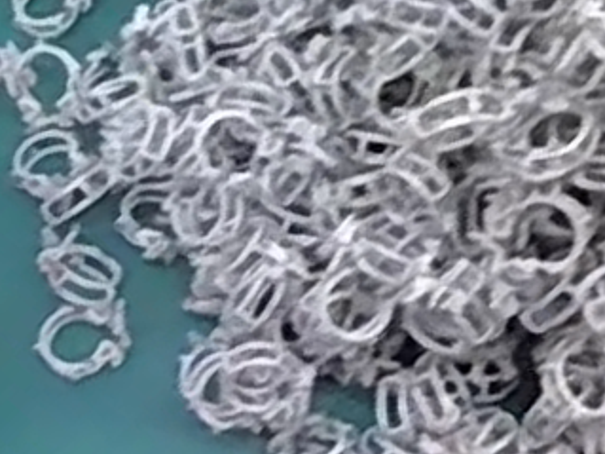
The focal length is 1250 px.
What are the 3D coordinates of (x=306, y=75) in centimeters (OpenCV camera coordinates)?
(0.1, -5.2, 43.5)

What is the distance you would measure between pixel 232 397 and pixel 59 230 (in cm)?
8.8

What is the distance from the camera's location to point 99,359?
42.9cm

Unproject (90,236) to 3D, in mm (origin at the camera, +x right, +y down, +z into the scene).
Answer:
(-76, 3, 444)

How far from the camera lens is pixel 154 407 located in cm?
42.5

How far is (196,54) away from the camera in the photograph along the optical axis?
454mm

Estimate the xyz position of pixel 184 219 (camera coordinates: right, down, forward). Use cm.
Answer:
(-4.1, -0.3, 43.4)

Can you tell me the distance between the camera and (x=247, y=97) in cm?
43.6

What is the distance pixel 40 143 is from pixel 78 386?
9.4cm

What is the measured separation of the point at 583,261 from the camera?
0.38 m

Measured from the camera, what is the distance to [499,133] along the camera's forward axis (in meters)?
0.38

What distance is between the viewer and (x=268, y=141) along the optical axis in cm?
41.8

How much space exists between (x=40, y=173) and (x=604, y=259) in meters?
0.20

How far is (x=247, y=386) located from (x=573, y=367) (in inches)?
4.09

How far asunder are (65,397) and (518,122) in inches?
7.00

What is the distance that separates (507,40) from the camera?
388mm

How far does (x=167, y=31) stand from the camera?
45.4 cm
